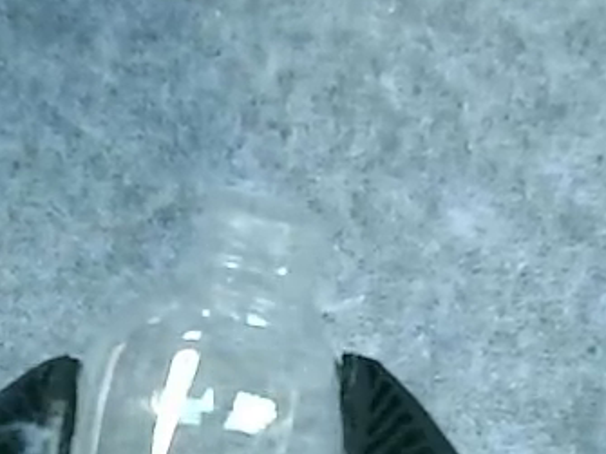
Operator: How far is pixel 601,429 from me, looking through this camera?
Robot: Depth: 7.1 in.
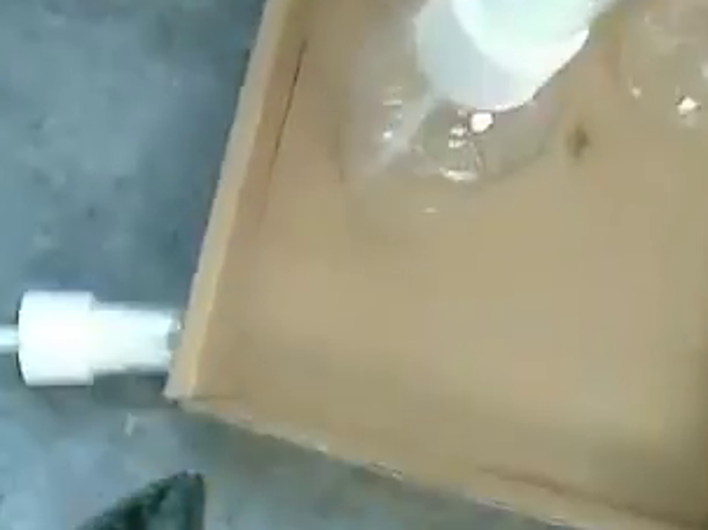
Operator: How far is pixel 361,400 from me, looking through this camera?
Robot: Depth: 10.8 in.
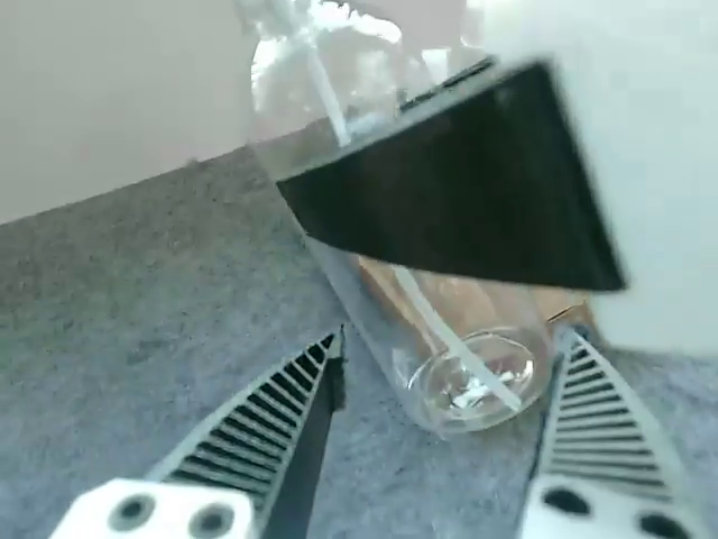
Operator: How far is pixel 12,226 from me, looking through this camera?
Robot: Depth: 17.7 in.
